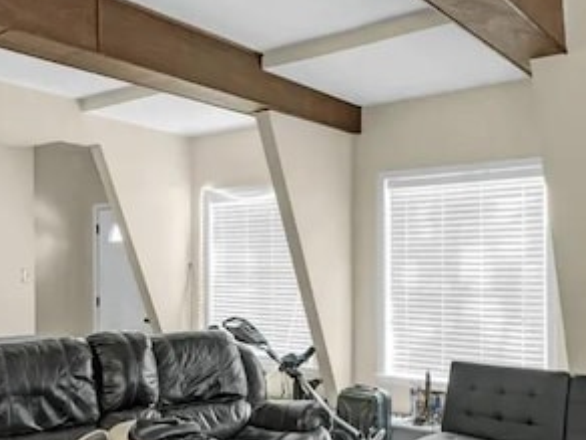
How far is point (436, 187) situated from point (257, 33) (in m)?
1.91

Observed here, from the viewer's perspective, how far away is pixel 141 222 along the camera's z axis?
603 cm

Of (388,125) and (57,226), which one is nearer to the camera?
(388,125)

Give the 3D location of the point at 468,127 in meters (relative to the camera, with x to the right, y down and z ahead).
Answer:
(1.27, -0.65, 4.89)

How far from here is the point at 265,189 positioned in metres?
6.14

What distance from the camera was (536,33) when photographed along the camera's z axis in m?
3.02

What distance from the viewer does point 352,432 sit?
4673mm

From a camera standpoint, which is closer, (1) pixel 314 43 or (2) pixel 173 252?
(1) pixel 314 43

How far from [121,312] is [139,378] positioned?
2.98 metres

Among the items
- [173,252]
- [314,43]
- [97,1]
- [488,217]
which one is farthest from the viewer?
[173,252]

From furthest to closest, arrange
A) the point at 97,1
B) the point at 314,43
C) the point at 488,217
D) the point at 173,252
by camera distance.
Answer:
the point at 173,252 > the point at 488,217 > the point at 314,43 > the point at 97,1

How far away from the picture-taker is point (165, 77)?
3776mm

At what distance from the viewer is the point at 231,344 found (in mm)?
4683

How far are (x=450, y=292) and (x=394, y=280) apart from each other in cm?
50

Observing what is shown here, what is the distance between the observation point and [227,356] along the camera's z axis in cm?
459

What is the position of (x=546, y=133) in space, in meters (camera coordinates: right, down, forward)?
(1.32, -0.44, 3.52)

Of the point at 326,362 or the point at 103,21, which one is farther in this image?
the point at 326,362

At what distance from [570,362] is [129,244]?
3776mm

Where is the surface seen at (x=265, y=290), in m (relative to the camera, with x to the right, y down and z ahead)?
(-0.25, 0.66, 6.17)

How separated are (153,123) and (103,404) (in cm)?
281

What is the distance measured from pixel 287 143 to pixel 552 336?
7.41ft

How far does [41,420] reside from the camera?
3.62 meters

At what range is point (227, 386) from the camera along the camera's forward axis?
14.7 feet
